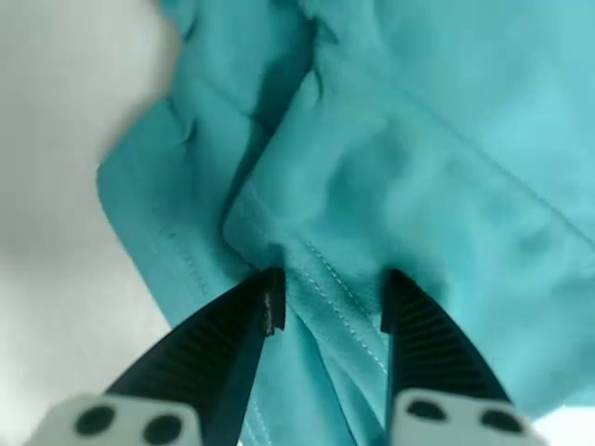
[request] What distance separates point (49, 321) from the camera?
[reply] Approx. 5.3 in
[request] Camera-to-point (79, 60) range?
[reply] Approx. 4.2 in
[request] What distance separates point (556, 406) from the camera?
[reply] Approx. 5.8 in
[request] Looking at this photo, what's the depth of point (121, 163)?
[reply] Approx. 4.5 in
